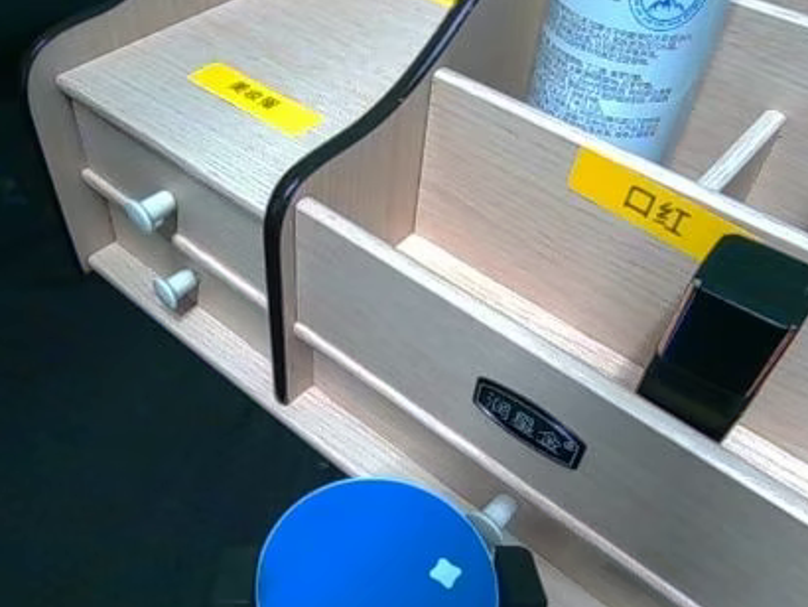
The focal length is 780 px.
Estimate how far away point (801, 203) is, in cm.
22.8
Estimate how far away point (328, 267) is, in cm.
20.9
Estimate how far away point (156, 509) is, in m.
0.241
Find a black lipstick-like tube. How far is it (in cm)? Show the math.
Pixel: (734, 337)
Opposite edges: (677, 417), (778, 250)
Apparent span = √((778 − 677)² + (417 − 250)²) = 195 px
Real span ≈ 3.8 cm
Depth = focal length × real span ÷ apparent span = 780 × 3.8 ÷ 195 = 15.2 cm
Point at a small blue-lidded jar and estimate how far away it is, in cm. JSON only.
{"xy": [379, 594], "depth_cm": 16.2}
